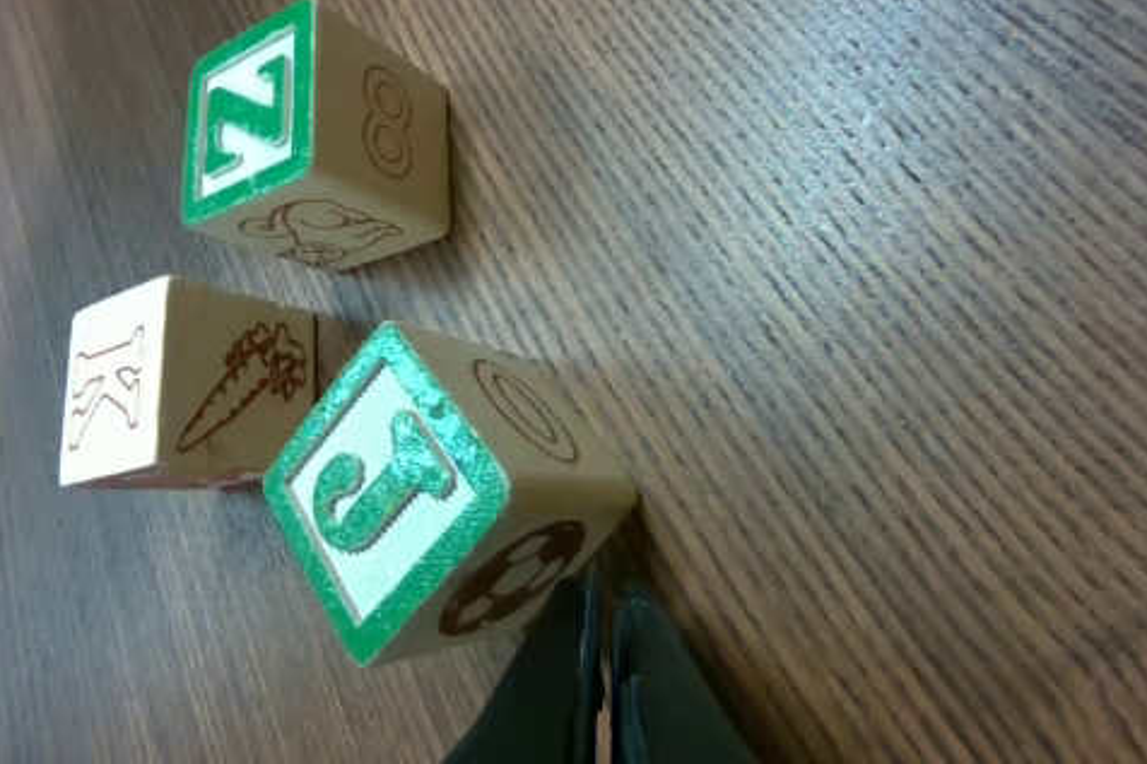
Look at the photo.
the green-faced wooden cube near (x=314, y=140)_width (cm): 4
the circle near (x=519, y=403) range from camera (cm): 10
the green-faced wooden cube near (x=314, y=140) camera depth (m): 0.11
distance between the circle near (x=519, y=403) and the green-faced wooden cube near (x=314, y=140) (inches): 2
